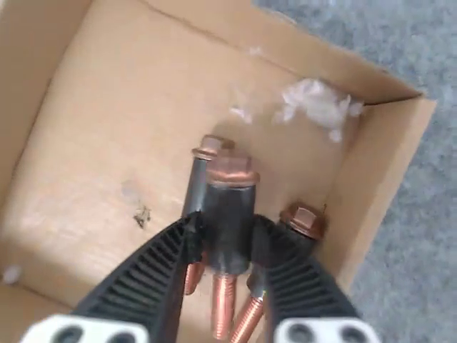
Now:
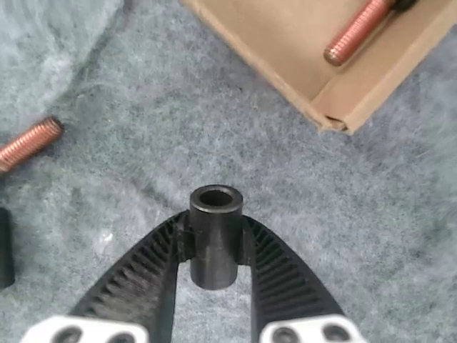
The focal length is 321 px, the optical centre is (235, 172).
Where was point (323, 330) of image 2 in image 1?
on the gripper
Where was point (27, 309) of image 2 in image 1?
out of view
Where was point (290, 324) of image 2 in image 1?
on the gripper
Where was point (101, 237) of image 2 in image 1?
out of view
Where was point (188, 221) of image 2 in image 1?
on the gripper
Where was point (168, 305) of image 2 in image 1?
on the gripper
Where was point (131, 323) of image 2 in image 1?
on the gripper
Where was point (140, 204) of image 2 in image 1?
out of view
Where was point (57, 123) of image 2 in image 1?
out of view
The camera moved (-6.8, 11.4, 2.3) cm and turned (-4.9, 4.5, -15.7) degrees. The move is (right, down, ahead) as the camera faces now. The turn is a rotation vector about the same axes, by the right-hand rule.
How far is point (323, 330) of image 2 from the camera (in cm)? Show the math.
Match in image 1: it moves with the camera, so can't triangulate
Depth ~ 7.4 cm
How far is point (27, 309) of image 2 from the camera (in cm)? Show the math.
Match in image 1: out of view, so can't triangulate
Depth ~ 15.3 cm
